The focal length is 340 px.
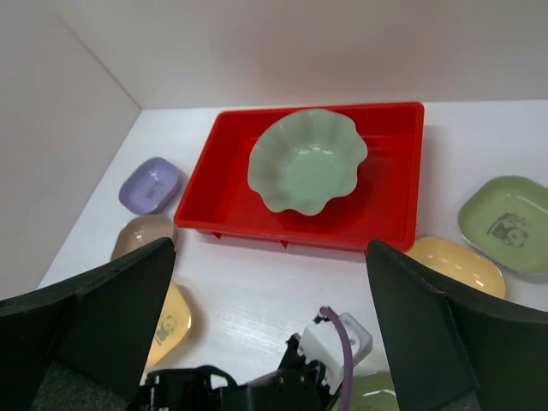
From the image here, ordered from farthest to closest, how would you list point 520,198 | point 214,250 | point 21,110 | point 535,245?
point 21,110, point 214,250, point 520,198, point 535,245

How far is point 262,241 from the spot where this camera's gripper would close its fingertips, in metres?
0.503

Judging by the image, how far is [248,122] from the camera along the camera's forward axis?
0.752 meters

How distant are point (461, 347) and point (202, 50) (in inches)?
31.37

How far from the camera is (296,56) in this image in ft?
2.244

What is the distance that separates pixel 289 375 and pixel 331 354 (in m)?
0.064

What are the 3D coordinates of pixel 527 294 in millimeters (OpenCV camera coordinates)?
(348, 130, 468)

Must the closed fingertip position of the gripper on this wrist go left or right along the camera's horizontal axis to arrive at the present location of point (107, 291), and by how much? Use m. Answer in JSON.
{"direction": "left", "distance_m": 0.043}

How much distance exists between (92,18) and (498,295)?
3.127 feet

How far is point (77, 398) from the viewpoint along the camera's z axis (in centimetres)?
8.1

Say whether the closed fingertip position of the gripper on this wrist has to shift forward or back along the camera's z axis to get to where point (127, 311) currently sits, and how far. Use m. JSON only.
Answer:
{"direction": "back", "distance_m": 0.044}

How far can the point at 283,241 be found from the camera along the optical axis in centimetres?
59.8

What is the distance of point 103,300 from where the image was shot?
0.298ft

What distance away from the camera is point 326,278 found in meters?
0.571

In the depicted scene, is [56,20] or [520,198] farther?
[56,20]

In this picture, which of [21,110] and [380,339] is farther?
[21,110]

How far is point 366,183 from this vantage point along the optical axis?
2.089ft

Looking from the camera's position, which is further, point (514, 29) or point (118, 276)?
point (514, 29)

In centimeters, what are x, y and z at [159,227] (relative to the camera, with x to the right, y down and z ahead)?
(-26.9, 5.3, 74.0)

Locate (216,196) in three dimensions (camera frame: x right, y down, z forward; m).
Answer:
(-0.141, -0.014, 0.729)

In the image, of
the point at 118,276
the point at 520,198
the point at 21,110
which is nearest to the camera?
the point at 118,276

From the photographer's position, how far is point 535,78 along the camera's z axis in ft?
1.905

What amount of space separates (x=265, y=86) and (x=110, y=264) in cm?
73.8

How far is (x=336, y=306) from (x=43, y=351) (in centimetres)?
51.3

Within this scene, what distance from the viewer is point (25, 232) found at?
2.457ft

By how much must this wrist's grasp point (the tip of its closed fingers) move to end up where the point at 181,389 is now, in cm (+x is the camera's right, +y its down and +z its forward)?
(-7.9, 13.8, 13.3)

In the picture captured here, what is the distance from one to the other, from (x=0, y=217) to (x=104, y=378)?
82.2 centimetres
